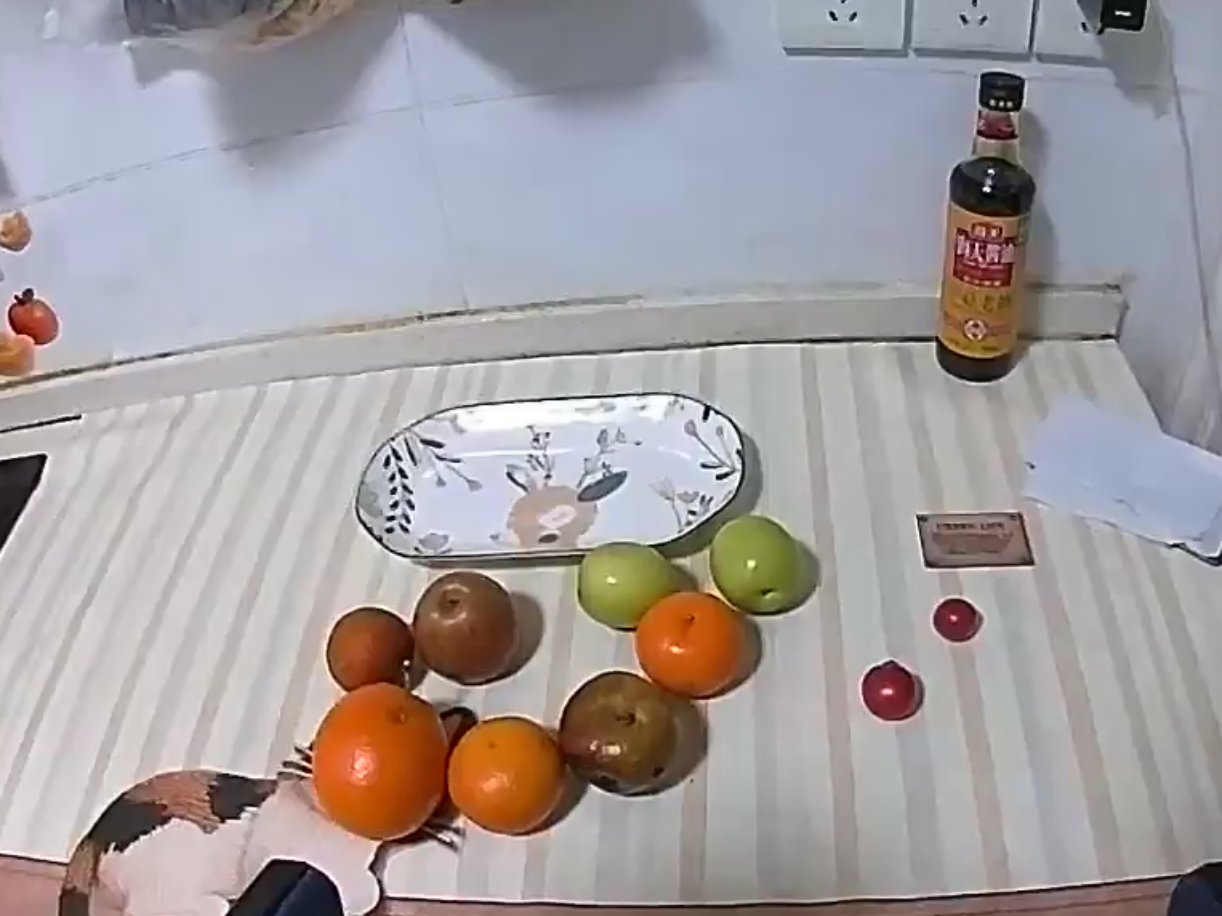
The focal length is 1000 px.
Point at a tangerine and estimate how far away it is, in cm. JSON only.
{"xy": [506, 772], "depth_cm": 49.8}
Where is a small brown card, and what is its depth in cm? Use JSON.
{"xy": [996, 534], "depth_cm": 65.7}
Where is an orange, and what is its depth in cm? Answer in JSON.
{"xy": [381, 751], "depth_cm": 48.7}
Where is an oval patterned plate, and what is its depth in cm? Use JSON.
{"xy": [569, 476], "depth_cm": 69.8}
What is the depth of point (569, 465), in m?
0.704
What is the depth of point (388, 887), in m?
0.502
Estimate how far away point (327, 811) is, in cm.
49.9
